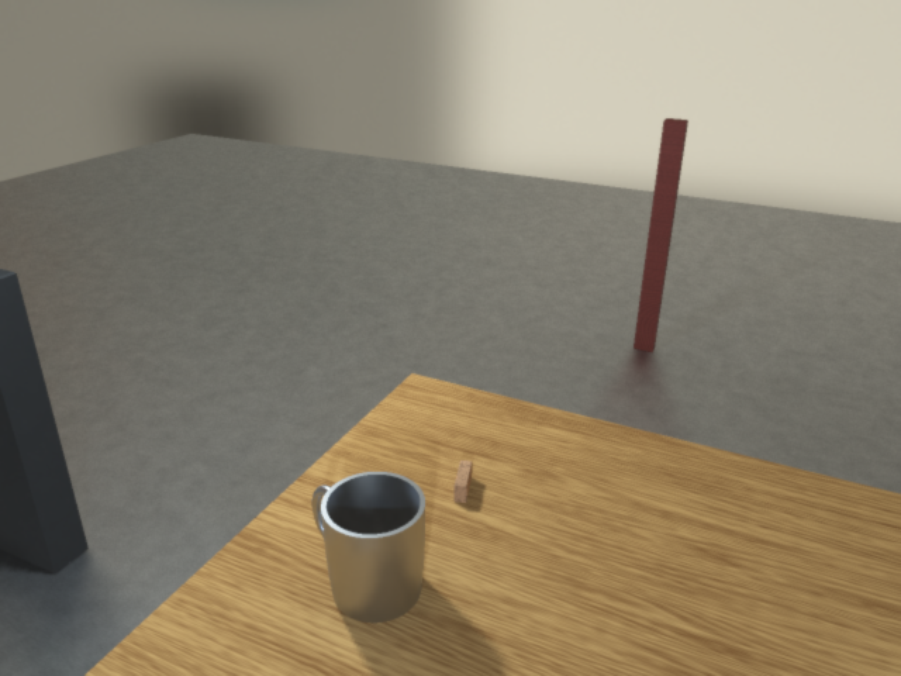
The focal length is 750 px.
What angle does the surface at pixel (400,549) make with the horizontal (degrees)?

89

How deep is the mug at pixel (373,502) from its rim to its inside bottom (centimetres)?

10.7

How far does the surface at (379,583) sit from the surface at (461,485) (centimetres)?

20.5

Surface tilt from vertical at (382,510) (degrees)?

2

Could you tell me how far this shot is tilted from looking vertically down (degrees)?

64

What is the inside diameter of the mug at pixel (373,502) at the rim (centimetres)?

9.0

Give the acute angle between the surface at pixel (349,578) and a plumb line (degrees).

2

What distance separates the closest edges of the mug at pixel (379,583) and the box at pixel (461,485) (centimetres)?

11.3

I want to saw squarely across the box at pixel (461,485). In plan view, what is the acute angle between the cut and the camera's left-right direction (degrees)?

9

